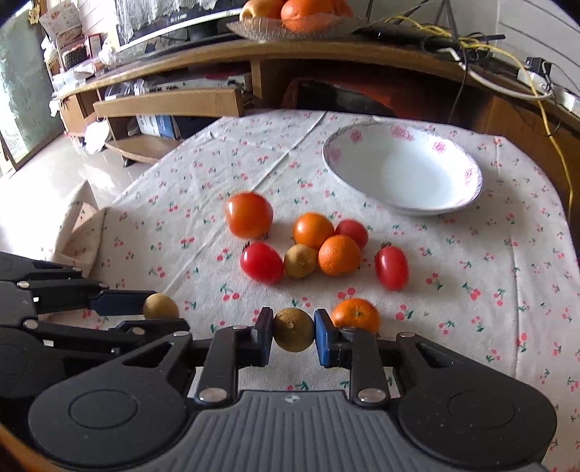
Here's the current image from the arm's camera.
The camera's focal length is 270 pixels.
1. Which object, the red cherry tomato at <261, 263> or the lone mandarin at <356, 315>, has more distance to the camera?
The red cherry tomato
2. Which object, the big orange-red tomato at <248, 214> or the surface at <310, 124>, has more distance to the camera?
The surface at <310, 124>
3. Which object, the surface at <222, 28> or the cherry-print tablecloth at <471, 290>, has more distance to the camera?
The surface at <222, 28>
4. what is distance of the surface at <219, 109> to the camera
44.8 cm
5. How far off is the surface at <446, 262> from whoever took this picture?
21.2 cm
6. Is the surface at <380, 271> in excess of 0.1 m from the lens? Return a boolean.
True
